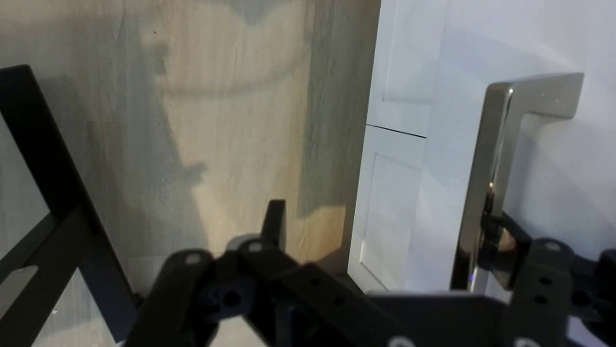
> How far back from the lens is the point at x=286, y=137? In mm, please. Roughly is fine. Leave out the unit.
880
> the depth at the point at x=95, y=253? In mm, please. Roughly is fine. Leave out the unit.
724
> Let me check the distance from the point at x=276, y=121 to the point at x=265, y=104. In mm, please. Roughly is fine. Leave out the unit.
49
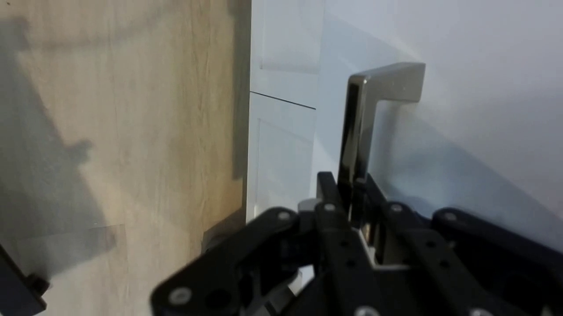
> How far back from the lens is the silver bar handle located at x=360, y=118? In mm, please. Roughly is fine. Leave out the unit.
142
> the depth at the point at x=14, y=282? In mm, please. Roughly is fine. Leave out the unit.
690
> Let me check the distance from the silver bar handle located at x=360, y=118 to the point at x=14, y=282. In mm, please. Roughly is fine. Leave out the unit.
866
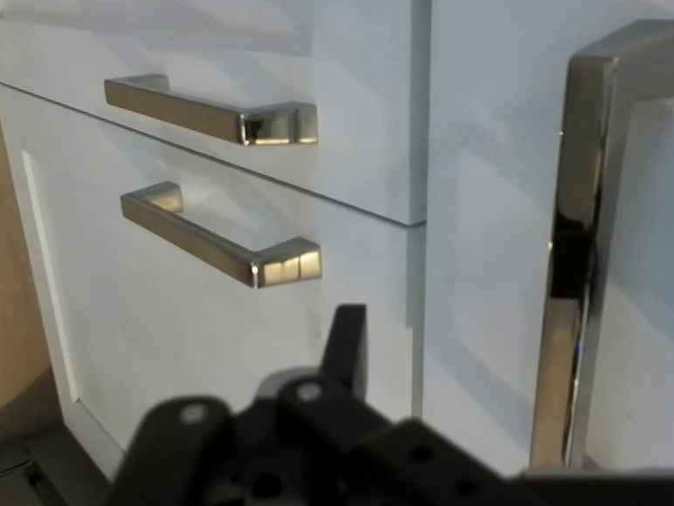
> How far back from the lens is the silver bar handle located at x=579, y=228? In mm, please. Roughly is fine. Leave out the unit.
141
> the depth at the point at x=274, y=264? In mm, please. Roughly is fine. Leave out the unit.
274
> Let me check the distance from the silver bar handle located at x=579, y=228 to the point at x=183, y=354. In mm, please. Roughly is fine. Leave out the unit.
356
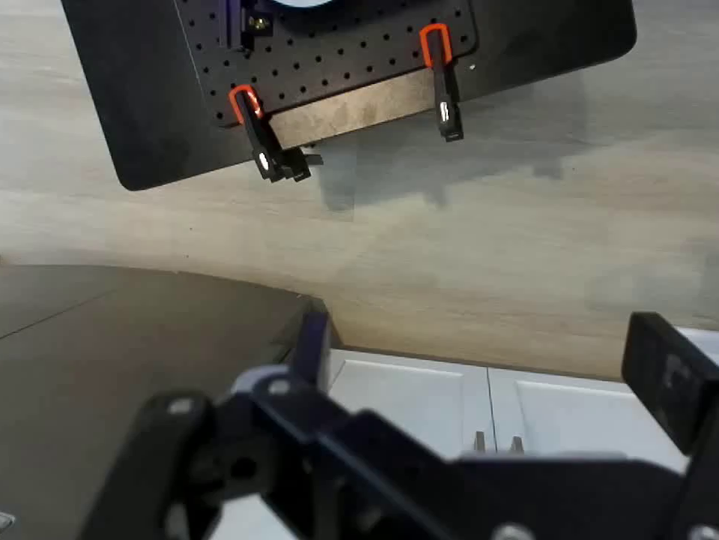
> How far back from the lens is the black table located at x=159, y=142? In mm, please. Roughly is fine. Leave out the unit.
650
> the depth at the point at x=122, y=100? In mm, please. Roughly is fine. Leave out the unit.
647
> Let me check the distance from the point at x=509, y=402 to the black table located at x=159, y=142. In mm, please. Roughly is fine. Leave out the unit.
818
